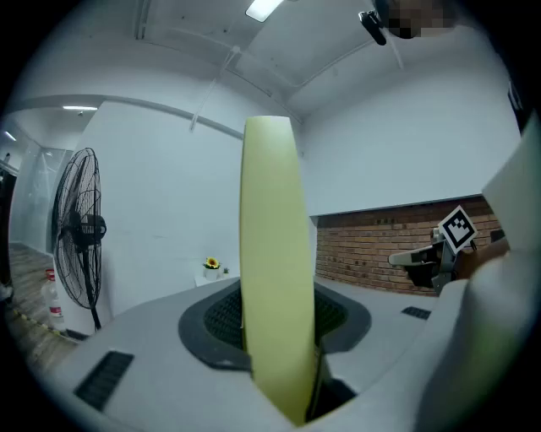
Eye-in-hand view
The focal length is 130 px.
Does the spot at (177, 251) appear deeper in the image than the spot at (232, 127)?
no
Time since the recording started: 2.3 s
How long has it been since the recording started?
2.3 s
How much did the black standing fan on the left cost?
The photo doesn't show what the fan cost, so I can't tell.
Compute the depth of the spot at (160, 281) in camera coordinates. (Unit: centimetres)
Close to 68.0 cm.
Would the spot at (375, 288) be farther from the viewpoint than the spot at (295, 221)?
yes
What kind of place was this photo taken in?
An indoor room with white walls
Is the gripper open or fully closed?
It isn't fully closed, as its jaws are apart with a tall pale yellow object between them.
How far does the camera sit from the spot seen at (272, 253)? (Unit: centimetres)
Somewhere near 8.5 cm.
